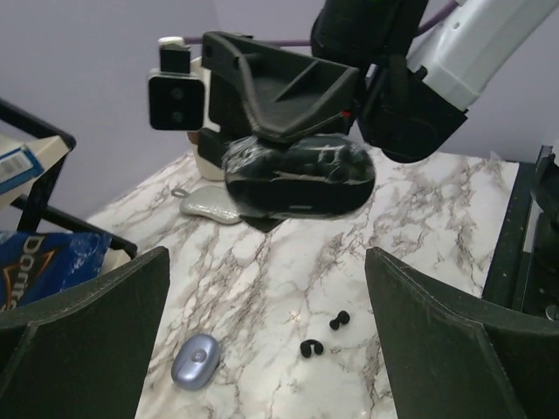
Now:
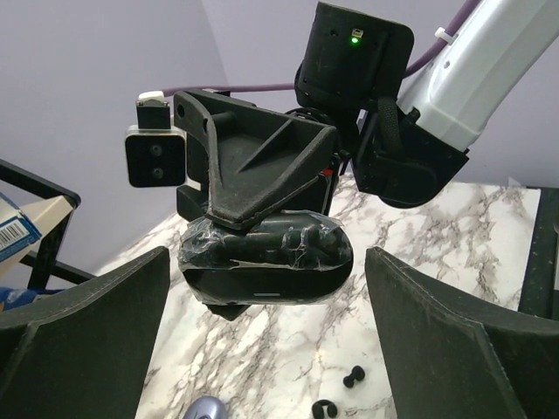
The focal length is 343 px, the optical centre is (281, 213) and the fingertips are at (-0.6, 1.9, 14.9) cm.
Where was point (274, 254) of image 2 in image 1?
[312, 167]
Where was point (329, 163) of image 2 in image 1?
[349, 105]
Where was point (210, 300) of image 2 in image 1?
[250, 212]
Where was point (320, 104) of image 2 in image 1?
[335, 56]
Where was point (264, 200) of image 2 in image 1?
[303, 121]
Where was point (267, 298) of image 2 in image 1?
[300, 211]
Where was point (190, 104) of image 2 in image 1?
[220, 44]
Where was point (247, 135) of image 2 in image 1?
[272, 76]
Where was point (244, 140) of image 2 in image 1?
[270, 80]
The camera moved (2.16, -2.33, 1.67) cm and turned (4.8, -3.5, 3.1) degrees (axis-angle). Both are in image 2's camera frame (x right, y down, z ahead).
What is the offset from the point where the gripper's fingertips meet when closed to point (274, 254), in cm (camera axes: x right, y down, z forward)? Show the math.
Match in image 1: (312, 167)
Lens distortion: small
Corrected for the turn = (312, 167) rotated by (-4.8, 3.5, -3.1) degrees = (331, 194)
Shift in y = 194 - 254 = -60 px
Pixels from centre = 194 - 213 = -19 px
Depth = (focal length * move down - pixels from centre * move ahead) / shift = (343 * (-2.33) - (-19) * 1.67) / (-60) = (-799.19 - (-31.73)) / (-60) = -767.46 / (-60) = 12.8 cm
Right of the camera = (x - centre x) * depth / focal length = (274 - 281) * 12.8 / 343 = -0.3 cm
Down from the camera = (y - centre y) * depth / focal length = (254 - 213) * 12.8 / 343 = 1.5 cm
Offset = (right, down, depth) - fingertips = (-0.3, 1.5, 12.8) - (-0.6, 1.9, 14.9) = (0.3, -0.4, -2.1) cm
Between the fingers? no
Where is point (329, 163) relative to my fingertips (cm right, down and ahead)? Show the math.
Match in image 1: (349, 105)
Lens distortion: small
Corrected for the turn = (349, 105) rotated by (-4.8, 3.5, -3.1) degrees = (364, 131)
Shift in x = 364 - 329 = 35 px
Pixels from centre = 364 - 281 = 83 px
Depth = (focal length * move right - pixels from centre * move ahead) / shift = (343 * 2.16 - 83 * 1.67) / 35 = (740.88 - 138.61) / 35 = 602.27 / 35 = 17.2 cm
Right of the camera = (x - centre x) * depth / focal length = (329 - 281) * 17.2 / 343 = 2.4 cm
Down from the camera = (y - centre y) * depth / focal length = (163 - 213) * 17.2 / 343 = -2.5 cm
Offset = (right, down, depth) - fingertips = (2.4, -2.5, 17.2) - (-0.6, 1.9, 14.9) = (3.0, -4.4, 2.3) cm
Between the fingers? no
